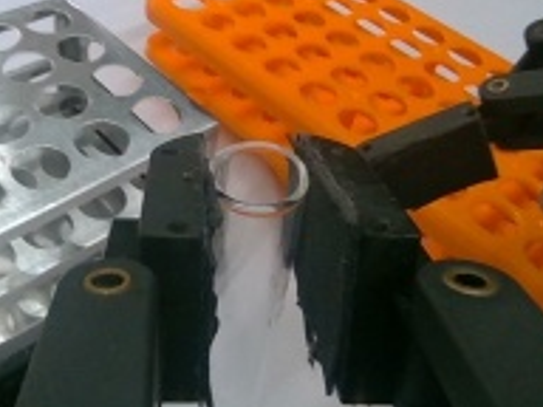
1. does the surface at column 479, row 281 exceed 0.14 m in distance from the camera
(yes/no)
no
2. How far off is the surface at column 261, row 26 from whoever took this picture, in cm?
Depth: 30.7 cm.
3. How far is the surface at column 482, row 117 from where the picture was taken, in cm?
16.6 cm, roughly.
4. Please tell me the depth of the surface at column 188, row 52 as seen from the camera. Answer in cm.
Around 32.2 cm.
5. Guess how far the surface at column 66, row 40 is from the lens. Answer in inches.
It's about 9.1 in away.
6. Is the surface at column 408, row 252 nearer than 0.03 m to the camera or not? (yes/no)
no
